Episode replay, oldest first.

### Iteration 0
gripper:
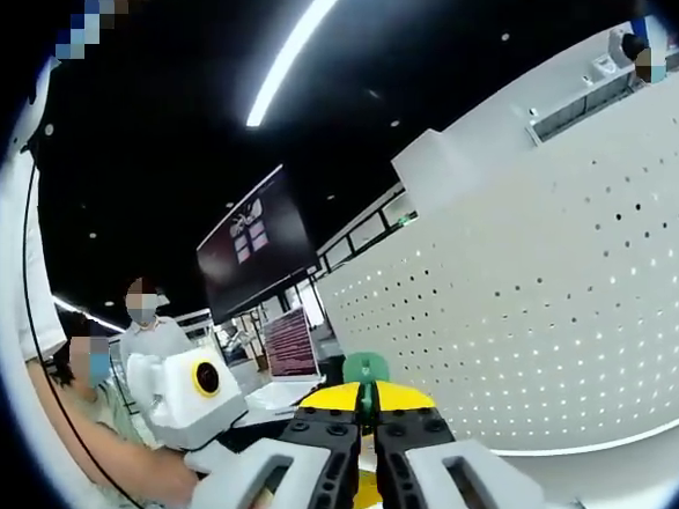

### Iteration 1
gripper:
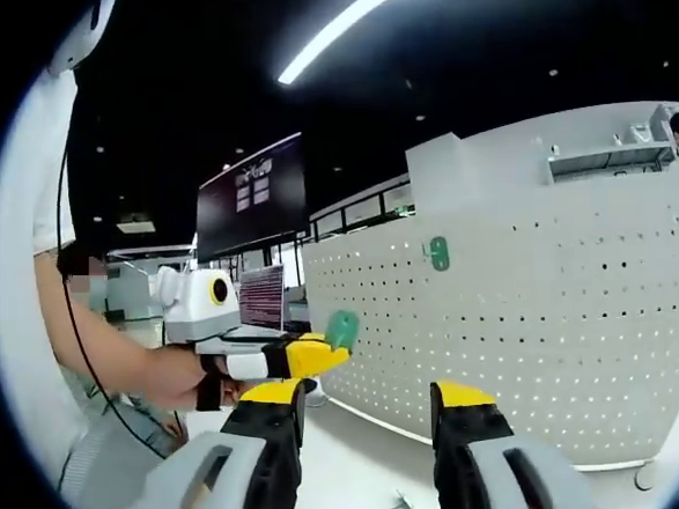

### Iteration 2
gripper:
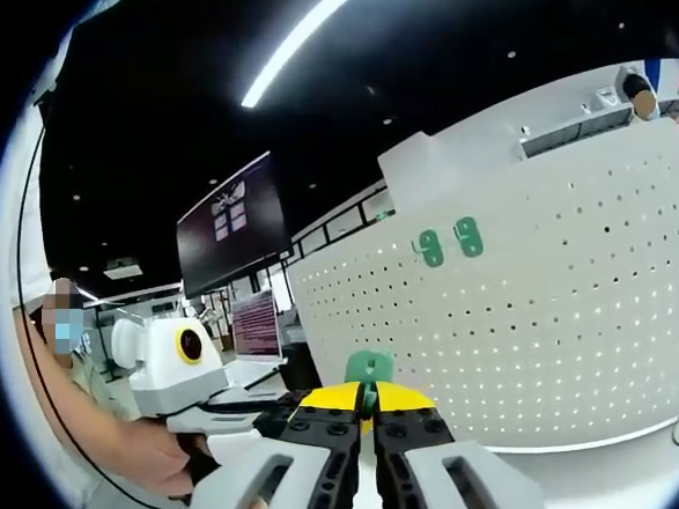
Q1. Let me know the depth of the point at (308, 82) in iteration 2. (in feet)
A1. It's about 6 feet away.

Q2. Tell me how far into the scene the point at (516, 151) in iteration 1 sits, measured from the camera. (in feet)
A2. It's roughly 7 feet from the lens.

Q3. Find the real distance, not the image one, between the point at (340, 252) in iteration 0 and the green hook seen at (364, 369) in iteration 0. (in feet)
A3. Best guess: 16 feet.

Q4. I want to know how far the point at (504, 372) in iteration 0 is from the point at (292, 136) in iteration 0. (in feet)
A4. It's about 9 feet.

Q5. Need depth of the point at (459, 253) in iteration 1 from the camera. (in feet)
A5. I'd say 1 foot.

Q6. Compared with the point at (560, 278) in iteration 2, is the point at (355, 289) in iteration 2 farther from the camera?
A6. yes

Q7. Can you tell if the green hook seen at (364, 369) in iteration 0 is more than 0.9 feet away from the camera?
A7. no

